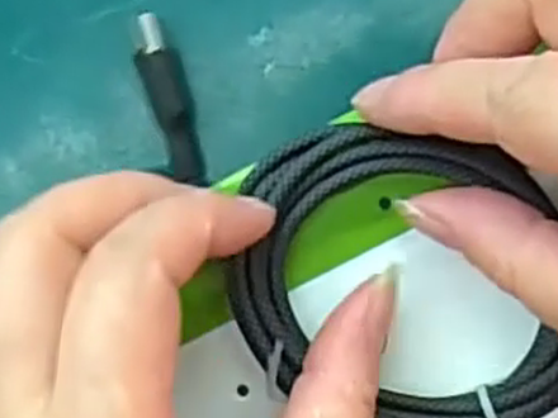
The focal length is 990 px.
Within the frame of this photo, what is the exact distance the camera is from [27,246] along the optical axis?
20.2cm

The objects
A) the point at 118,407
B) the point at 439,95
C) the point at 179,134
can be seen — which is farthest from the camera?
the point at 179,134

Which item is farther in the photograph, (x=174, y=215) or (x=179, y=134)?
(x=179, y=134)

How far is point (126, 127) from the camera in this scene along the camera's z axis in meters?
0.250

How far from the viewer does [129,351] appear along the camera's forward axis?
187 mm

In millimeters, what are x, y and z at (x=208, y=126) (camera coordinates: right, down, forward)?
(-18, -21, 252)

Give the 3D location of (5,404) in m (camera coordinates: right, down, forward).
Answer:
(-0.055, 0.039, 0.197)

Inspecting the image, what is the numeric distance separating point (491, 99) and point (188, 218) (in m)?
0.065

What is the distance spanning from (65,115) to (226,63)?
0.043m

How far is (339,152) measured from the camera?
0.753 feet

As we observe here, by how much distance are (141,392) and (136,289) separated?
20 mm

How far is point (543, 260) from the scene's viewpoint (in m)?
0.210

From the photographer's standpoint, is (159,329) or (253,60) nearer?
(159,329)

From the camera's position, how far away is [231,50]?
0.248 meters

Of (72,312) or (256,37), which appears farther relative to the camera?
(256,37)

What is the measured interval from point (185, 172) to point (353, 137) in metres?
0.043

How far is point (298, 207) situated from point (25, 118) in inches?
2.99

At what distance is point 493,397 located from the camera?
9.20 inches

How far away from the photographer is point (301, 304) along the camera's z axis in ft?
0.794

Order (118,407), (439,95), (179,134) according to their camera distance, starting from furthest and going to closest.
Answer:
(179,134)
(439,95)
(118,407)

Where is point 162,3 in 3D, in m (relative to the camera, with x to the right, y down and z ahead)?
(-0.029, -0.051, 0.245)

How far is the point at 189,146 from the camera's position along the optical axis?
242 mm
